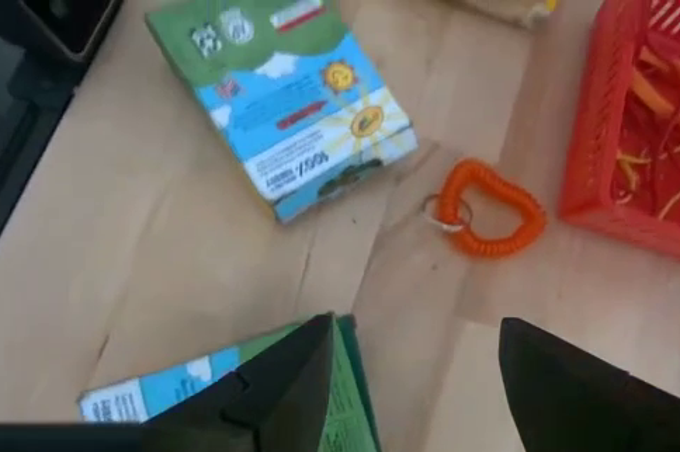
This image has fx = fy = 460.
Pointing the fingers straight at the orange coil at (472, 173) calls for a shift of 1.3 in right and 0.6 in up.
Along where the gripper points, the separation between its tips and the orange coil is 4.9 in.
